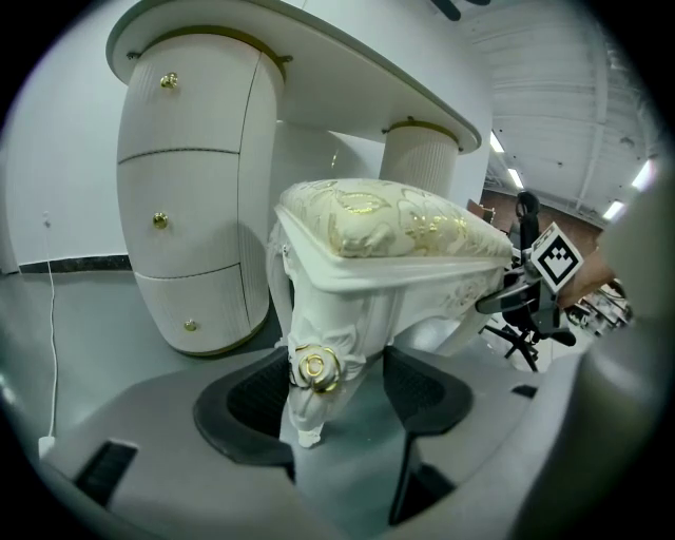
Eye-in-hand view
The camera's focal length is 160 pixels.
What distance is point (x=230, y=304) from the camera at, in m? 0.327 metres
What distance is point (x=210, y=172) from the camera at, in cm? 19.9 centimetres
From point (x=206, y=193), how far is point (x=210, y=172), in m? 0.037 metres
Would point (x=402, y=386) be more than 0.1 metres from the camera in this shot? no
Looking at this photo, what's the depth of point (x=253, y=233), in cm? 34.1 centimetres
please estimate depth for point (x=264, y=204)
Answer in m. 0.351 metres
